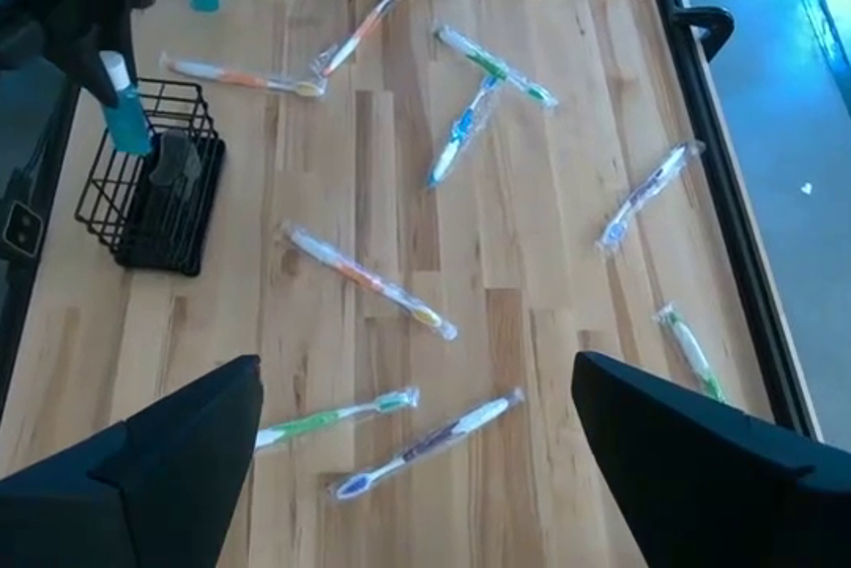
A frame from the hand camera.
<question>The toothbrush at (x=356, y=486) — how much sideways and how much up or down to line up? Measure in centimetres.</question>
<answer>left: 3.1 centimetres, then down: 26.7 centimetres</answer>
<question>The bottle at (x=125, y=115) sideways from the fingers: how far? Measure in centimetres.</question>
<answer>left: 22.1 centimetres</answer>
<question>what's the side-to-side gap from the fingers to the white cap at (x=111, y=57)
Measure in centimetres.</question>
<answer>left: 21.6 centimetres</answer>
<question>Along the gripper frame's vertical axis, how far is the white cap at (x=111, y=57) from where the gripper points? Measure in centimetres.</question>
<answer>up: 8.1 centimetres</answer>
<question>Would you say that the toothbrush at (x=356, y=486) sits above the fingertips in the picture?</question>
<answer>no</answer>
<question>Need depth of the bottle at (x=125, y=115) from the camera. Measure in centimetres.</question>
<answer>about 41.6 centimetres</answer>
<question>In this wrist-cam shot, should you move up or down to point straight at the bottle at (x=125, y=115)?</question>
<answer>up</answer>
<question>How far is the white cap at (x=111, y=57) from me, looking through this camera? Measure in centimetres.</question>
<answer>about 38.5 centimetres</answer>
